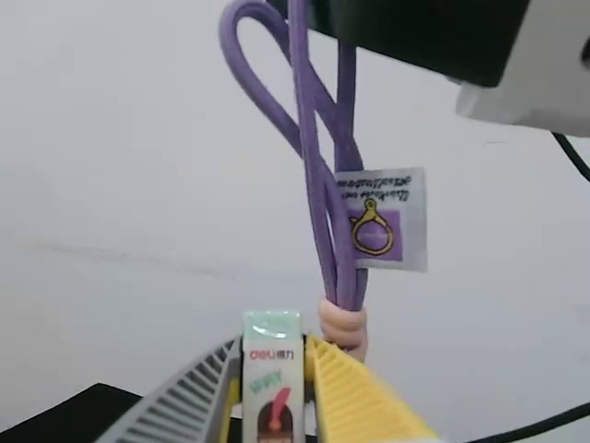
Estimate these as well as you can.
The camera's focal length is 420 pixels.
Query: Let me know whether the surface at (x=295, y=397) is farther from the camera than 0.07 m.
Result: yes
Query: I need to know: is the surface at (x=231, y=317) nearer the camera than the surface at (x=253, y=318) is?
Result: no
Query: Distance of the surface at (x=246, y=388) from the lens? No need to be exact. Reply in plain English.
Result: Its depth is about 0.14 m.
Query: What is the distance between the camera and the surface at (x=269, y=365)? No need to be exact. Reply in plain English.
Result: It's 0.14 m away.
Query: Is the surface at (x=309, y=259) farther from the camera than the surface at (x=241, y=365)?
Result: yes
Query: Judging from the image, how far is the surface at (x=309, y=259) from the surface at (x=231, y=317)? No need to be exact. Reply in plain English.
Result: Somewhere around 0.16 m.
